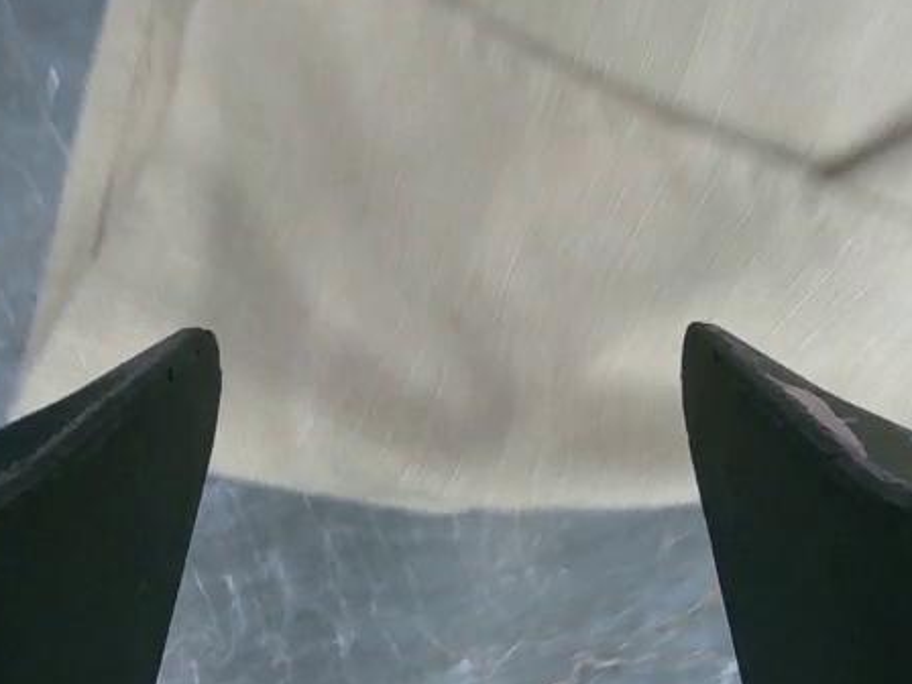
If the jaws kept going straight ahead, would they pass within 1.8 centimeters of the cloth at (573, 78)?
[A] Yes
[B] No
B
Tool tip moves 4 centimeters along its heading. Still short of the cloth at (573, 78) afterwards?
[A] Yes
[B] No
A
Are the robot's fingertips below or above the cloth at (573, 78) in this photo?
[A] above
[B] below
B
